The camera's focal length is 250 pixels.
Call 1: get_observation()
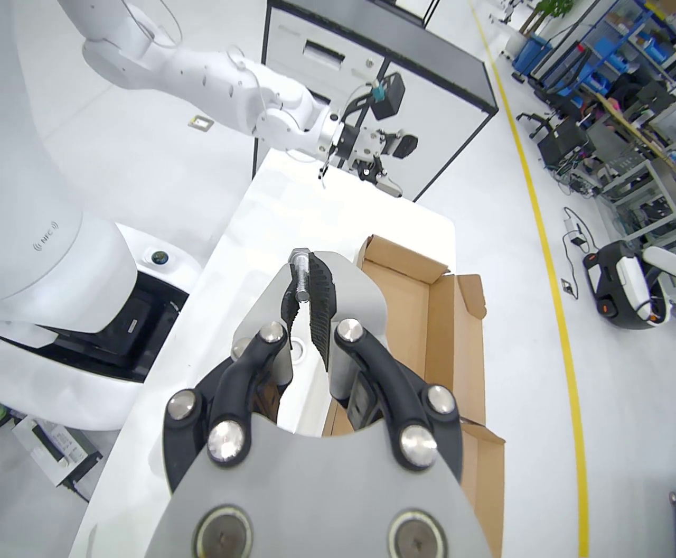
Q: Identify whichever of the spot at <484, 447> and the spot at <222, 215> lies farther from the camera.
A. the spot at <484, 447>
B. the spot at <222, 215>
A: B
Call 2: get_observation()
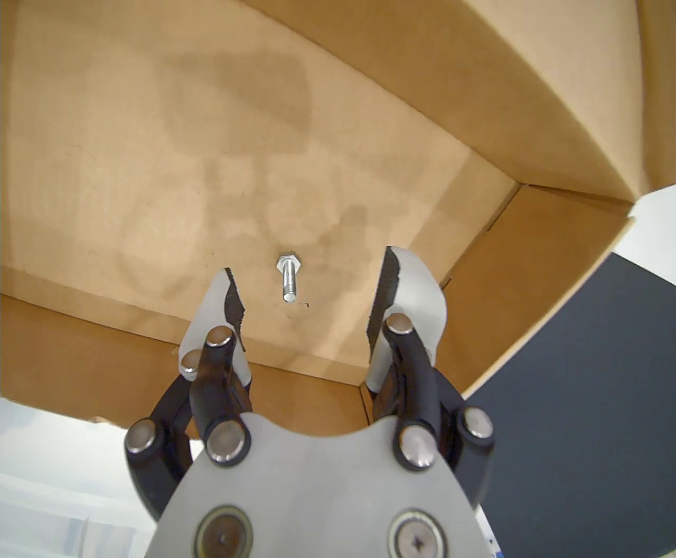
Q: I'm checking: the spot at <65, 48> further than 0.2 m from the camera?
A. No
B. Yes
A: A
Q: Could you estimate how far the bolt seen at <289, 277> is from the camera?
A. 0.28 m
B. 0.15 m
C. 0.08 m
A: B
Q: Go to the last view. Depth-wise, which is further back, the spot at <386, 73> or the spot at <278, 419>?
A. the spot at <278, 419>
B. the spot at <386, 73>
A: A
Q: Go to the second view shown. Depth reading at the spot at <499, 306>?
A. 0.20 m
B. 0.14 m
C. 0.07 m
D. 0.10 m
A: B
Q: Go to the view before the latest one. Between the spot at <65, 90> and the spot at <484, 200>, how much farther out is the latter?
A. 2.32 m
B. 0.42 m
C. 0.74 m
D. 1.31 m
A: C
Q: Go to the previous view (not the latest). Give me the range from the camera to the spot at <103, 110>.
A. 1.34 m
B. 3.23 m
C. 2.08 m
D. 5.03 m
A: A
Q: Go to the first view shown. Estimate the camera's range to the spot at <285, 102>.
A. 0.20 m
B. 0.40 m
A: B
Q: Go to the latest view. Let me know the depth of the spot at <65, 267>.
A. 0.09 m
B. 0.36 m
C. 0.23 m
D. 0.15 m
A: D
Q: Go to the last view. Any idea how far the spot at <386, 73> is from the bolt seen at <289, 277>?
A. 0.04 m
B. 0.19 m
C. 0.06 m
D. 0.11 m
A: D
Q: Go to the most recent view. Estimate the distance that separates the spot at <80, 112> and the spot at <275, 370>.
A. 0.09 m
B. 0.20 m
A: B
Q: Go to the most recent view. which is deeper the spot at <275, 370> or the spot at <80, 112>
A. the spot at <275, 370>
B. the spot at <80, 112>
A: A
